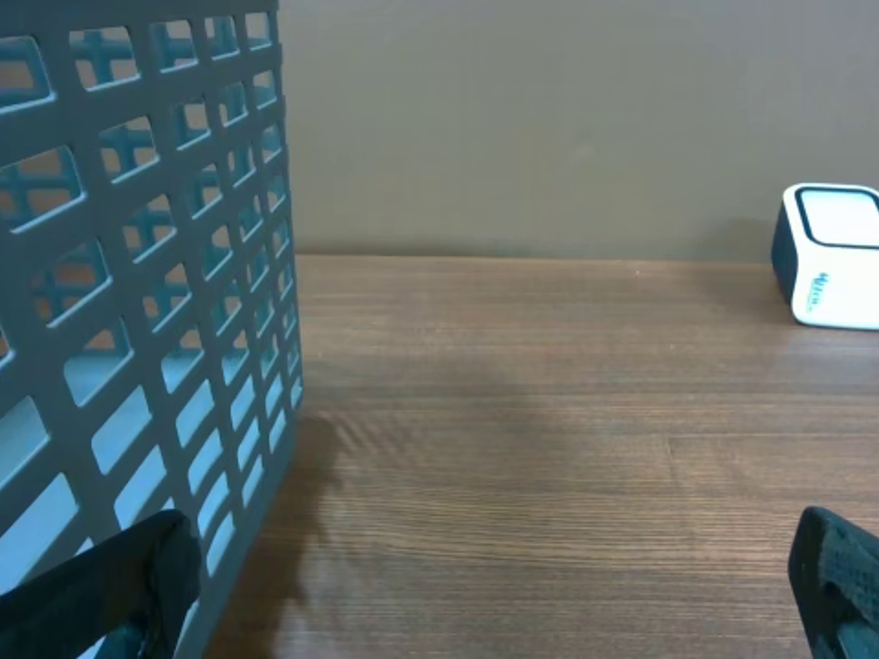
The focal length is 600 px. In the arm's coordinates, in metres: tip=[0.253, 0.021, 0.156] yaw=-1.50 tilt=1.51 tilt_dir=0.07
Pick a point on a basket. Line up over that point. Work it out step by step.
Basket: pixel (68, 231)
Where the gripper would land: below the image
Error right in the image ≈ -0.097 m
Error up in the image ≈ 0.063 m
Image right, in the arm's axes = (cos(yaw), sin(yaw)) = (cos(-1.50), sin(-1.50)) = (0.071, -0.997)
Image up, in the arm's axes = (-sin(yaw), cos(yaw)) = (0.997, 0.071)
Move = error right × image right + error up × image up = -0.097 × (0.071, -0.997) + 0.063 × (0.997, 0.071) = (0.056, 0.101) m
New position = tip + move = (0.253, 0.021) + (0.056, 0.101) = (0.309, 0.122) m
Distance to move = √(0.056² + 0.101²) = 0.115 m
Lined up already (within 0.02 m)? 0.115 ≥ 0.02, so no
